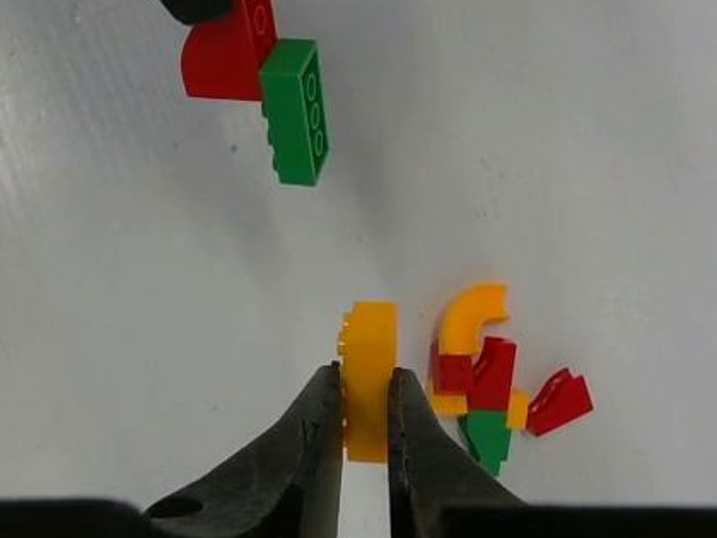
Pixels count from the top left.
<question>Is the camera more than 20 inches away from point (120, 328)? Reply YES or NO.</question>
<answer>NO</answer>
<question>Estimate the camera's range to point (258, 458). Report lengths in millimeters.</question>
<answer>93</answer>
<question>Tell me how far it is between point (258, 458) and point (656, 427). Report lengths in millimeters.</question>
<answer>300</answer>
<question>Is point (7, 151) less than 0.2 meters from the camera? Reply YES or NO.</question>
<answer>NO</answer>
